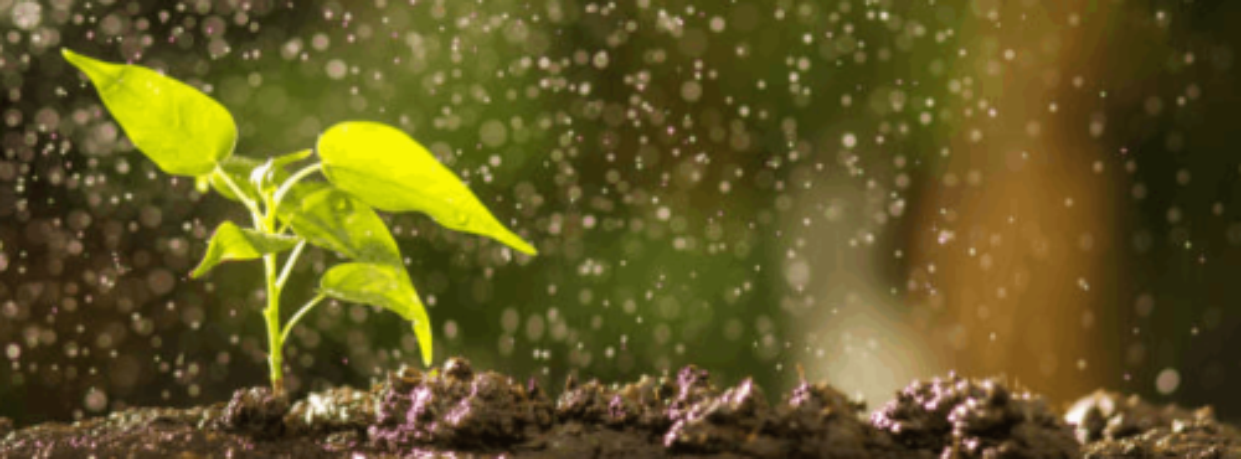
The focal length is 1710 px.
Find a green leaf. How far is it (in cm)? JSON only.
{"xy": [405, 179], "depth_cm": 38.7}
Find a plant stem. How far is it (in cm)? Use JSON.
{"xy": [274, 328], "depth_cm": 41.3}
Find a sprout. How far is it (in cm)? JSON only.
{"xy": [296, 199], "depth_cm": 40.7}
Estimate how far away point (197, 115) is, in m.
0.398
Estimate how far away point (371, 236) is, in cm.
40.9
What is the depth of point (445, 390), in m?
0.393
